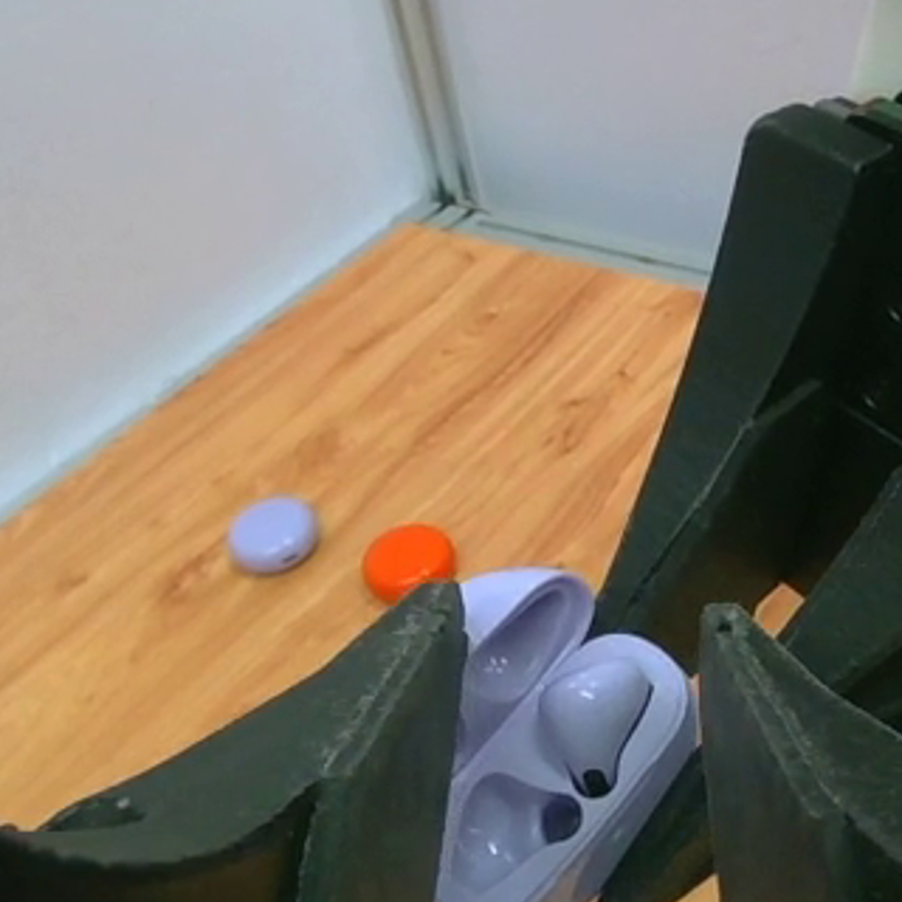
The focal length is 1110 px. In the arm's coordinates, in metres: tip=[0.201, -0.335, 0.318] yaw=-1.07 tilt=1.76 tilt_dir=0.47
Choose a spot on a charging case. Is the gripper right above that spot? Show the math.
Charging case: pixel (534, 849)
Going straight down, the gripper lands at: (585, 670)
Error right in the image ~ -0.009 m
Error up in the image ~ -0.018 m
Image right, in the arm's axes = (cos(yaw), sin(yaw)) = (cos(-1.07), sin(-1.07)) = (0.480, -0.877)
Image up, in the arm's axes = (-sin(yaw), cos(yaw)) = (0.877, 0.480)
Move = error right * image right + error up * image up = -0.009 * (0.480, -0.877) + (-0.018) * (0.877, 0.480) = (-0.020, -0.001) m
Goal = tip + move = (0.201, -0.335) + (-0.020, -0.001) = (0.181, -0.336) m
Distance to move = sqrt((-0.020)**2 + (-0.001)**2) = 0.02002 m
Lined up (within 0.02 m)? 0.02002 >= 0.02, so no
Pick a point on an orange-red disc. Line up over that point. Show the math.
Orange-red disc: pixel (412, 553)
Going straight down, the gripper lands at: (585, 670)
Error right in the image ~ -0.135 m
Error up in the image ~ 0.317 m
Image right, in the arm's axes = (cos(yaw), sin(yaw)) = (cos(-1.07), sin(-1.07)) = (0.480, -0.877)
Image up, in the arm's axes = (-sin(yaw), cos(yaw)) = (0.877, 0.480)
Move = error right * image right + error up * image up = -0.135 * (0.480, -0.877) + 0.317 * (0.877, 0.480) = (0.213, 0.271) m
Goal = tip + move = (0.201, -0.335) + (0.213, 0.271) = (0.414, -0.064) m
Distance to move = sqrt(0.213**2 + 0.271**2) = 0.345 m
Lined up to begin with (within 0.02 m)? 0.345 >= 0.02, so no
